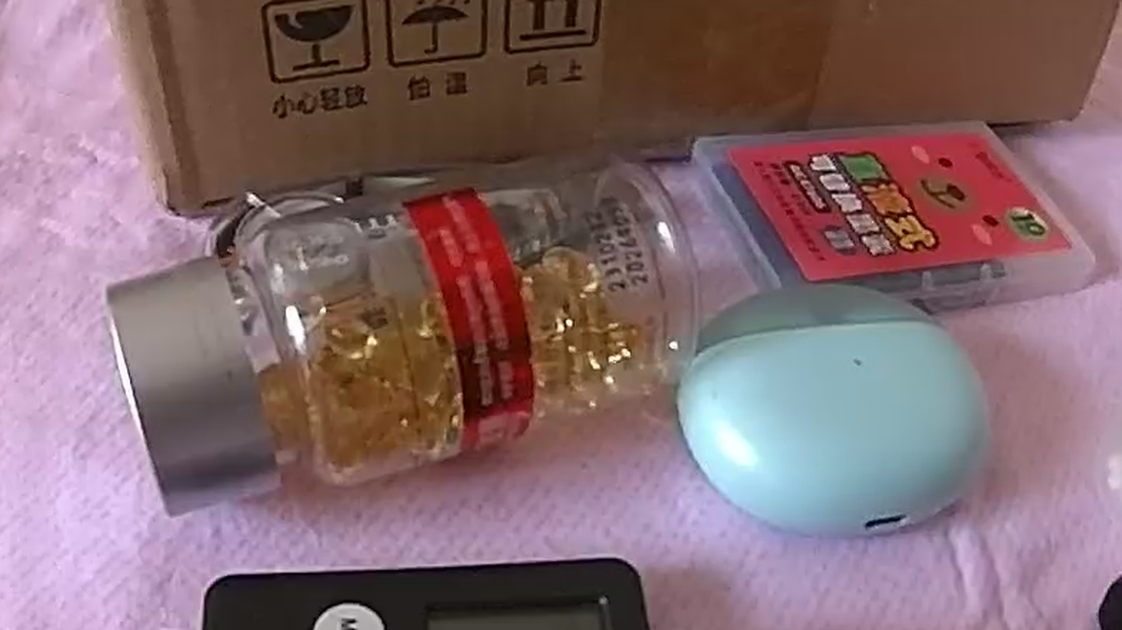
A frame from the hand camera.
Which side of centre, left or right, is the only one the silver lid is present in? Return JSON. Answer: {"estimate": "left"}
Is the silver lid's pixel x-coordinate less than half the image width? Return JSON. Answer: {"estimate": "yes"}
